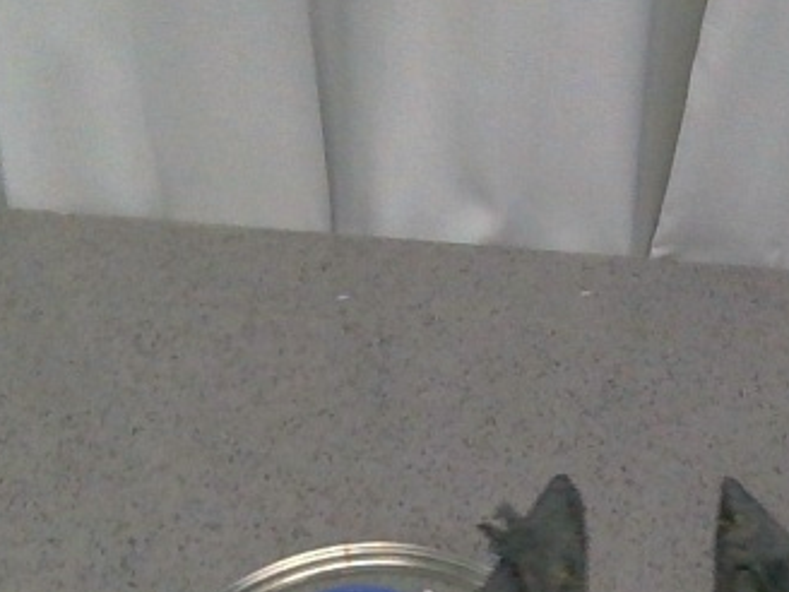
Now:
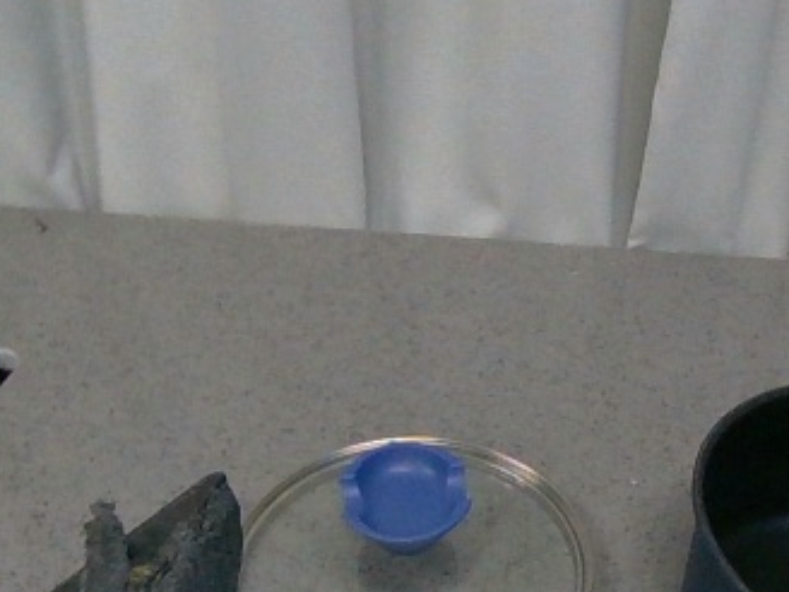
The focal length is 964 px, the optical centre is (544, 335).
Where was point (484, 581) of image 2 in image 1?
out of view
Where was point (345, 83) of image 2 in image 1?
[298, 53]
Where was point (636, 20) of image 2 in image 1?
out of view
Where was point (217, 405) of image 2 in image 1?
[121, 487]
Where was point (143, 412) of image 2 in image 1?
[21, 498]
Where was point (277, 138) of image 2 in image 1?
[216, 121]
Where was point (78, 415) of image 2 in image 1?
out of view
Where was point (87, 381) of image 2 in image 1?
out of view
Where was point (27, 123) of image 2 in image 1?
out of view
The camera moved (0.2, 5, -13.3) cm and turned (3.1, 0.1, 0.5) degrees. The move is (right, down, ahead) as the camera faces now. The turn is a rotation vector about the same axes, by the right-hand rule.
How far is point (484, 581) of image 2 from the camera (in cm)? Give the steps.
Same point in image 1: out of view, so can't triangulate
Estimated depth ≈ 44.5 cm
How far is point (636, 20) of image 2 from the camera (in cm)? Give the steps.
Same point in image 1: out of view, so can't triangulate
Estimated depth ≈ 63.5 cm
